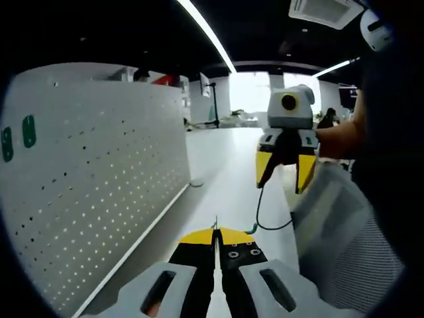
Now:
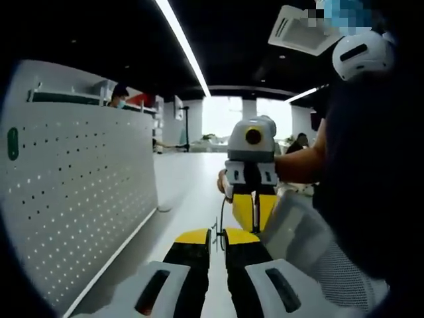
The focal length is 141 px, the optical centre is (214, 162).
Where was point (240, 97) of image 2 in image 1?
[266, 72]
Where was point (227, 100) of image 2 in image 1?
[253, 76]
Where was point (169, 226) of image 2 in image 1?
[202, 201]
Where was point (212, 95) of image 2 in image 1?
[238, 71]
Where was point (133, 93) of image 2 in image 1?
[156, 76]
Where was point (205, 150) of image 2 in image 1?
[234, 125]
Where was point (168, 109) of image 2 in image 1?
[194, 87]
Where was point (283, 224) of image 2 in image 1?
[320, 198]
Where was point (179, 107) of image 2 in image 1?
[205, 84]
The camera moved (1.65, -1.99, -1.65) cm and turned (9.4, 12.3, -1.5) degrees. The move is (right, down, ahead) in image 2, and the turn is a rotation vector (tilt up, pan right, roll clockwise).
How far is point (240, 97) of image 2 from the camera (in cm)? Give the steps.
Same point in image 1: (266, 72)
Lens distortion: too large to triangulate
Estimated depth: about 508.0 cm
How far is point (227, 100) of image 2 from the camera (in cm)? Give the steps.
Same point in image 1: (253, 76)
Lens distortion: too large to triangulate
Estimated depth: about 512.9 cm
